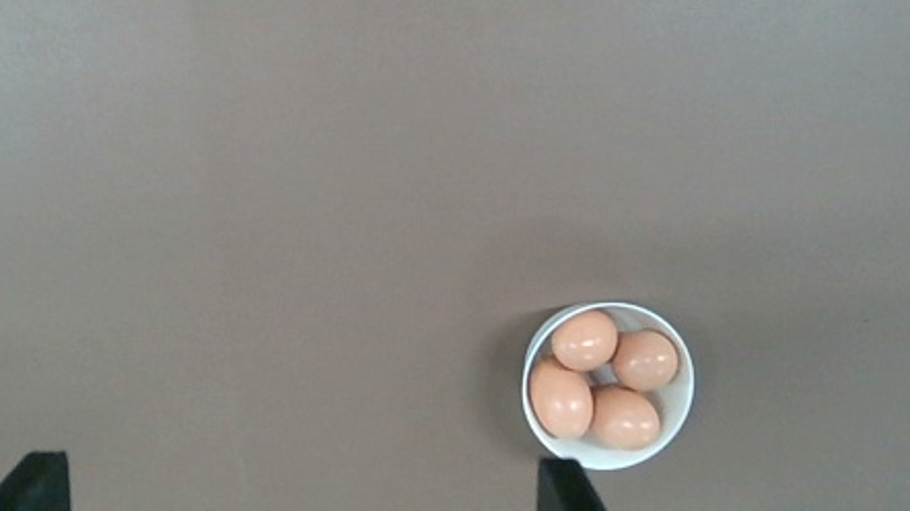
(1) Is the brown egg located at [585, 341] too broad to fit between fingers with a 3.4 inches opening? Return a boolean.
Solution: False
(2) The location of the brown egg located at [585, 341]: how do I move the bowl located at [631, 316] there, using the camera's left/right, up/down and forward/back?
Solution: Left 1.5 inches, then down 0.5 inches, then back 1.0 inches.
